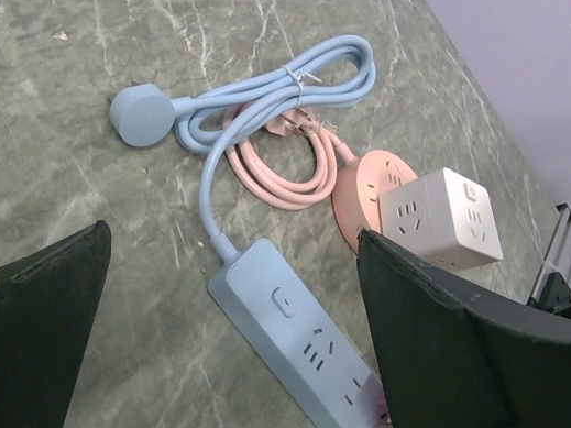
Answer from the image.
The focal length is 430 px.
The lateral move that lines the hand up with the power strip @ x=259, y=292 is 11 millimetres right.
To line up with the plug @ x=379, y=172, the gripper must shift right.
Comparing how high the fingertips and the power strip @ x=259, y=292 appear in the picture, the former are higher.
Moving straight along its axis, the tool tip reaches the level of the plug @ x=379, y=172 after 158 millimetres.
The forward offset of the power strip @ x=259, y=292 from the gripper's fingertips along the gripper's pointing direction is 29 millimetres.
